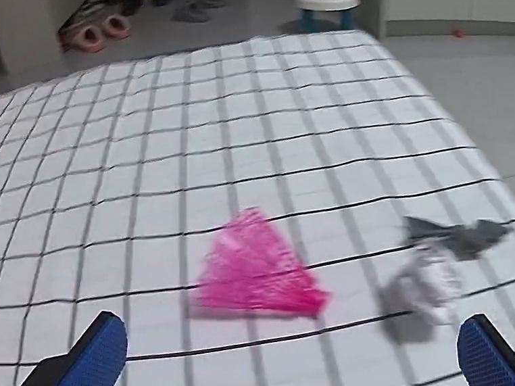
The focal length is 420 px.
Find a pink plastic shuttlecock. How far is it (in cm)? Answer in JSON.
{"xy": [253, 271], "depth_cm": 23.8}
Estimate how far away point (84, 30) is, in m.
1.820
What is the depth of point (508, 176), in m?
0.983
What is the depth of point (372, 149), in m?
0.349
